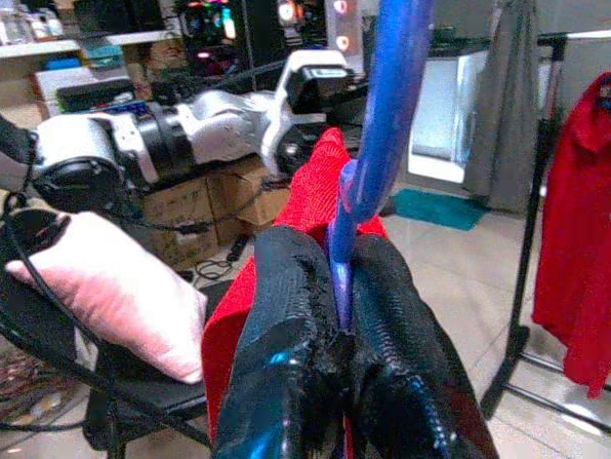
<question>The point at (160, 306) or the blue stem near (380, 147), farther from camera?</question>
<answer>point at (160, 306)</answer>
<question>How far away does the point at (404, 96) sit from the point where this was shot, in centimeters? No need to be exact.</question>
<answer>6</answer>
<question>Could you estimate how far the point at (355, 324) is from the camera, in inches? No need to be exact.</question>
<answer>3</answer>
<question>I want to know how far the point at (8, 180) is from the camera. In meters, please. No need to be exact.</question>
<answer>0.32</answer>
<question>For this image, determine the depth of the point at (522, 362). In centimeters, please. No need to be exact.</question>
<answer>113</answer>
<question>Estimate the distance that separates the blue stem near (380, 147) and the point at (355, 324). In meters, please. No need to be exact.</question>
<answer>0.03</answer>
